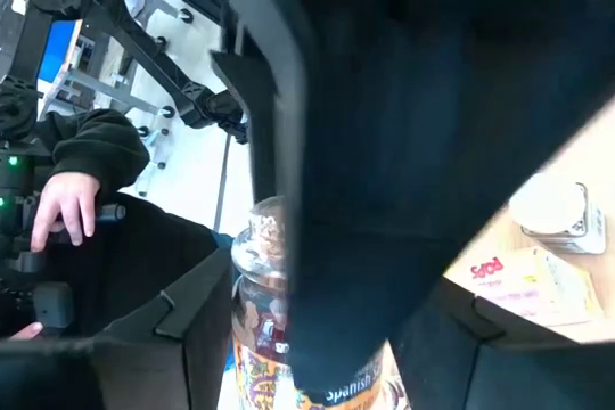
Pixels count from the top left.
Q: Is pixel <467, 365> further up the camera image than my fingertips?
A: No.
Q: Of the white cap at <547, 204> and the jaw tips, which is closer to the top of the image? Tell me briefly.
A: The white cap at <547, 204> is closer to the top edge than the jaw tips.
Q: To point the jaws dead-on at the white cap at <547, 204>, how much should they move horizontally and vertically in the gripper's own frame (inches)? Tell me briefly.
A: Shift 7.5 in to the right and 1.6 in down.
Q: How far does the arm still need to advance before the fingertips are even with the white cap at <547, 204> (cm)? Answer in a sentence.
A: The approach-axis offset between the TCP and the white cap at <547, 204> is 15.8 cm.
